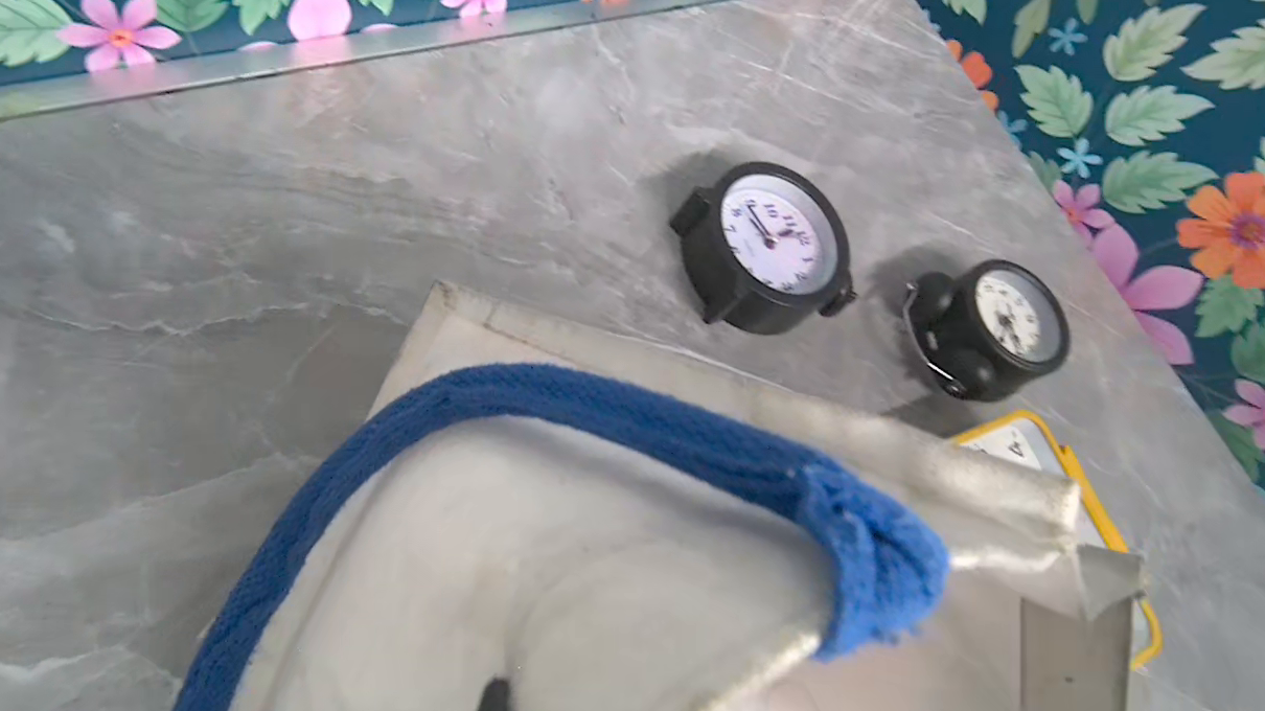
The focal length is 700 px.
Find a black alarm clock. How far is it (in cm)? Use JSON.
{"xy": [759, 230], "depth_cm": 46.1}
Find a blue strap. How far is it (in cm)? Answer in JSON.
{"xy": [892, 562], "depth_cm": 9.4}
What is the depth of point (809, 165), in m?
0.556
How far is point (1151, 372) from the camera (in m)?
0.558
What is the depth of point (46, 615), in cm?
31.0
